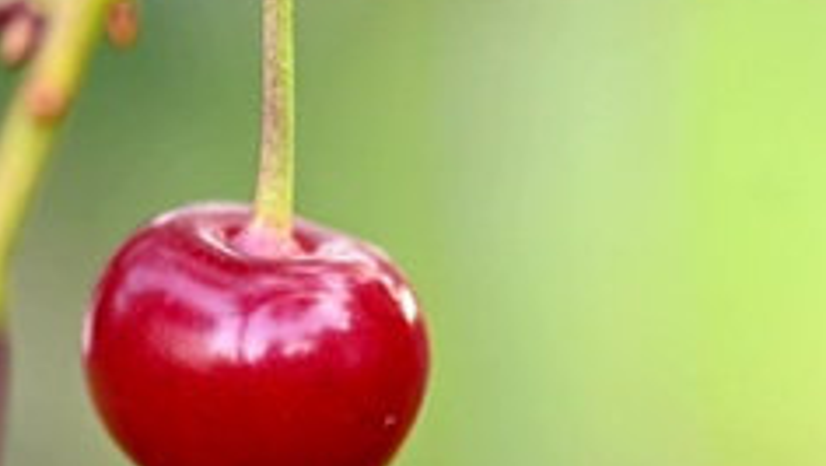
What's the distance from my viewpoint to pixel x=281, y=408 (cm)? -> 29.2 cm.
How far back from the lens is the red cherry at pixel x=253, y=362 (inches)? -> 11.5 in.
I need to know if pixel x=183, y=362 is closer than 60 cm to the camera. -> Yes.
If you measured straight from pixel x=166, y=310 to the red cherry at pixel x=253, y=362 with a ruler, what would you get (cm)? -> 0.6 cm.
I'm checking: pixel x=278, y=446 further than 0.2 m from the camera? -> Yes.
